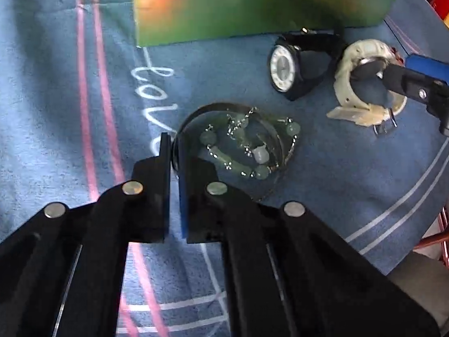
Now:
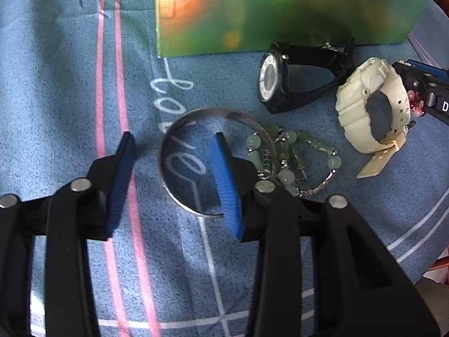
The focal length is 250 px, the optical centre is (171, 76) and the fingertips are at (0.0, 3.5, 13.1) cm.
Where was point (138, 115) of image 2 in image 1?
[121, 103]
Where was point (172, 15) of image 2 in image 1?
[150, 6]
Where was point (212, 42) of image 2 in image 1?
[190, 30]
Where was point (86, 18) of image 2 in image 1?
[65, 13]
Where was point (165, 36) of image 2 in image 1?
[143, 26]
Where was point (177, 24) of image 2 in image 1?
[155, 15]
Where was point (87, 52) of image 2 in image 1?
[69, 45]
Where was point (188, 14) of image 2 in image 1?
[165, 5]
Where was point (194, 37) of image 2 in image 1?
[172, 26]
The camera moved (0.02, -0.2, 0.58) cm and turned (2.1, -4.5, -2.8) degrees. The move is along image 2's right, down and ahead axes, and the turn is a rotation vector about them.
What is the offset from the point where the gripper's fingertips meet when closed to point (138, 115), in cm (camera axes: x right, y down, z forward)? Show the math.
Match in image 1: (121, 103)
Lens distortion: small
Without the rotation = (121, 103) rotated by (-2.1, 4.5, 2.8) degrees = (139, 110)
Shift in y = 110 - 115 = -5 px, too small to triangulate
Depth ≈ 14.1 cm
Right of the camera = (x - centre x) × depth / focal length = (138 - 171) × 14.1 / 250 = -1.9 cm
Down from the camera = (y - centre y) × depth / focal length = (115 - 76) × 14.1 / 250 = 2.2 cm
Offset = (right, down, depth) - fingertips = (-1.9, 2.2, 14.1) - (0.0, 3.5, 13.1) = (-1.9, -1.3, 1.0) cm
Would the fingertips close on that exact spot? maybe
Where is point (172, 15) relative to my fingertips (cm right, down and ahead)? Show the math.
Match in image 1: (150, 6)
Lens distortion: small
Without the rotation = (150, 6) rotated by (-2.1, 4.5, 2.8) degrees = (173, 16)
Shift in x = 173 - 172 = 1 px, too small to triangulate
Depth ≈ 14.0 cm
Right of the camera = (x - centre x) × depth / focal length = (172 - 171) × 14.0 / 250 = 0.1 cm
Down from the camera = (y - centre y) × depth / focal length = (15 - 76) × 14.0 / 250 = -3.4 cm
Offset = (right, down, depth) - fingertips = (0.1, -3.4, 14.0) - (0.0, 3.5, 13.1) = (0.1, -6.9, 0.9) cm
Would the fingertips close on that exact spot? no
